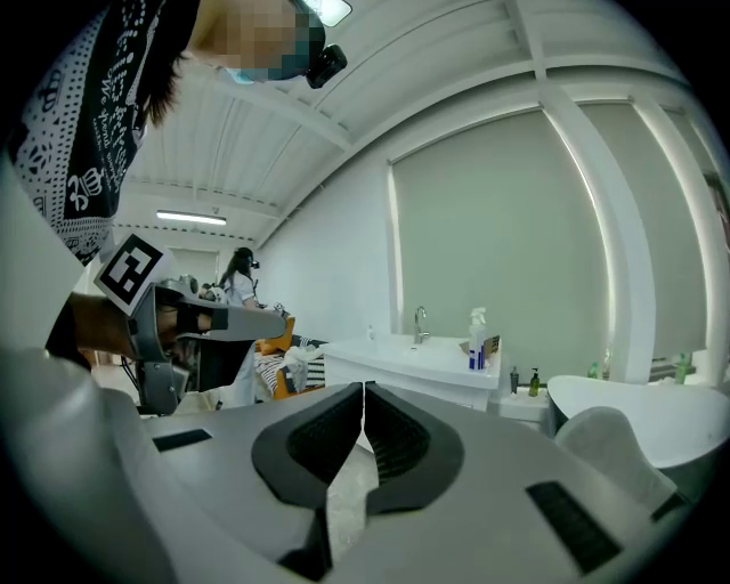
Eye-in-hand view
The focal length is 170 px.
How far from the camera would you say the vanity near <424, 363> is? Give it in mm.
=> roughly 717 mm
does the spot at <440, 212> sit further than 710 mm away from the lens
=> yes
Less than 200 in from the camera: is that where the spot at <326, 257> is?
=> yes
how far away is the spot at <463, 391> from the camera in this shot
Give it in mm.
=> roughly 553 mm
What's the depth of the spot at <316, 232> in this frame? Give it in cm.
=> roughly 229.2 cm
